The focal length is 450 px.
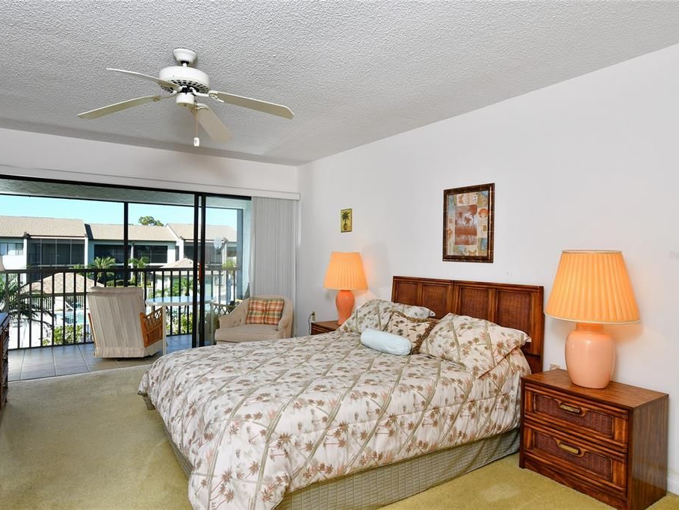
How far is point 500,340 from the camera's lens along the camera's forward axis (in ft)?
9.62

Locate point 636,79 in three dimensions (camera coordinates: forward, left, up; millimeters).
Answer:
(2660, -1743, 1028)

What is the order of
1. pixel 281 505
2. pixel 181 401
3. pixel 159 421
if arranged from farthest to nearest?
pixel 159 421
pixel 181 401
pixel 281 505

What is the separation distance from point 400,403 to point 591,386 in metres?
1.11

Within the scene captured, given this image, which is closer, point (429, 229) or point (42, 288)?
point (429, 229)

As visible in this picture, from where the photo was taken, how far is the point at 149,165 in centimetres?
488

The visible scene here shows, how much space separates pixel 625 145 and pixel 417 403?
1.96 m

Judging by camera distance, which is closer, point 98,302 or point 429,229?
point 429,229

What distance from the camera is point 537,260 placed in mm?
3160

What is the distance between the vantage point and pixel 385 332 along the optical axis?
3368 millimetres

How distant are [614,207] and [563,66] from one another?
3.00ft

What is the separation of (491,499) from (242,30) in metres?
2.80

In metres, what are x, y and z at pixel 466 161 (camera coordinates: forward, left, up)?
(3.67, -1.03, 0.77)

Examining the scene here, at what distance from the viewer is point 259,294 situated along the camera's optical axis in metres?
5.63

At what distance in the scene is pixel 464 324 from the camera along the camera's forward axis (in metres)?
3.10

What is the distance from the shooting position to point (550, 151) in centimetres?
309

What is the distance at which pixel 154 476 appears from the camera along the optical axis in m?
2.55

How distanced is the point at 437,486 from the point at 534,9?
8.27 feet

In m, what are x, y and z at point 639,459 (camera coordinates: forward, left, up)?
(2.31, -1.52, -1.04)

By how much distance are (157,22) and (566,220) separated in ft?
8.88

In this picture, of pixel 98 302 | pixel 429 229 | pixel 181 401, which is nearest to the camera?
pixel 181 401

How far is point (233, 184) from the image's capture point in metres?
5.44

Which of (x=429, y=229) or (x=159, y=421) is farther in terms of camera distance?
(x=429, y=229)
